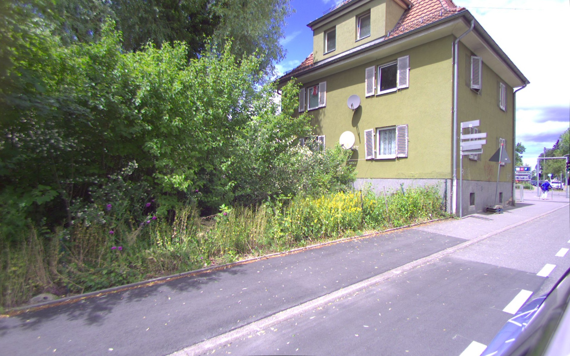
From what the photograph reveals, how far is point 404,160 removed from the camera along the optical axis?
12.1 meters

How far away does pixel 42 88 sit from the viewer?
15.5 ft

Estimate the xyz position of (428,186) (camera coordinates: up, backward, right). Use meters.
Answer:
(-0.39, -10.42, 5.22)

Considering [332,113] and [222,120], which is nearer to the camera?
[222,120]

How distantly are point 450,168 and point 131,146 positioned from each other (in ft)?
34.1

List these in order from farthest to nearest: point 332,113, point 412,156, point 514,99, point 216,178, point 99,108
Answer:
point 514,99, point 332,113, point 412,156, point 216,178, point 99,108

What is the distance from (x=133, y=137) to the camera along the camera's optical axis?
558 centimetres

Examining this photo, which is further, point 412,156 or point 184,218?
point 412,156

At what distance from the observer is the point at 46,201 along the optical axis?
508 centimetres

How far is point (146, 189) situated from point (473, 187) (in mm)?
12273

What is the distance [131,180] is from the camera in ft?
18.0

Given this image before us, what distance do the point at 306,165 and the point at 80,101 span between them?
725 centimetres

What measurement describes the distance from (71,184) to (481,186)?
14.4 metres

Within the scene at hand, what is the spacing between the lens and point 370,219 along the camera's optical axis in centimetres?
802

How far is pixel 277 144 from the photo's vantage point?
7.57 metres

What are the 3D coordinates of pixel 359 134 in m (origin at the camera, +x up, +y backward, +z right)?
(1.81, -13.75, 3.63)

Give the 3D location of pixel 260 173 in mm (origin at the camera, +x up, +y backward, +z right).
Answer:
(17, -8292, -583)

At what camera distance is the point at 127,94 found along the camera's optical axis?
5.01 m

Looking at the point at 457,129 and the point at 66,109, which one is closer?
the point at 66,109

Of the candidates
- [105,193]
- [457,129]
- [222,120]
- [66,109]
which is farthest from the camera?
[457,129]

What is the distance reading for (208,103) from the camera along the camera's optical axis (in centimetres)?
575

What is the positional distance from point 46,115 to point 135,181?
174 cm

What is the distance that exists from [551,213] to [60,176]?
18.1 meters
